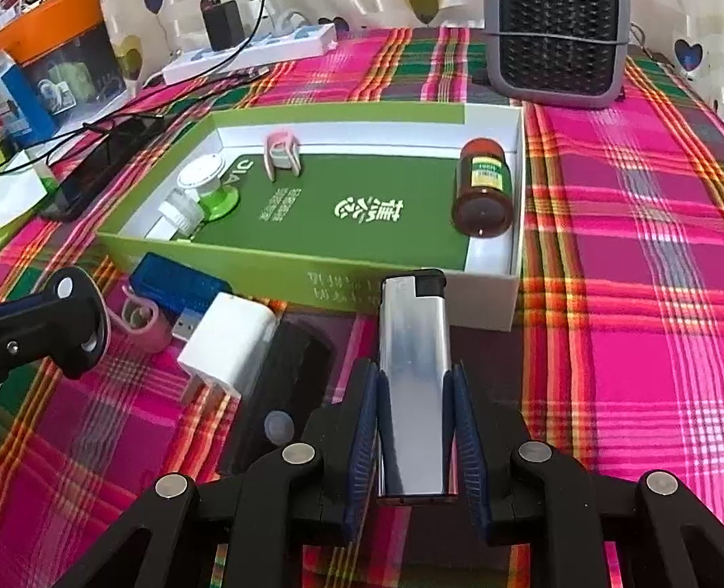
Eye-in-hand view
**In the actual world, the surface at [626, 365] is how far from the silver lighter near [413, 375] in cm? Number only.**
10.1

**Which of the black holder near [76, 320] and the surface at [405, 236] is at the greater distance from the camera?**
surface at [405, 236]

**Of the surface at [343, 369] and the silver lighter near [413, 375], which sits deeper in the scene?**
surface at [343, 369]

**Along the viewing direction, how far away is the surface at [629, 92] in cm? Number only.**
31.0

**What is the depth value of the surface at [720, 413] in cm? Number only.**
12.4

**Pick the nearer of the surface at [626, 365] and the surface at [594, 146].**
surface at [626, 365]

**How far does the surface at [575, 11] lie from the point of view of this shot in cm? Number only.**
22.8

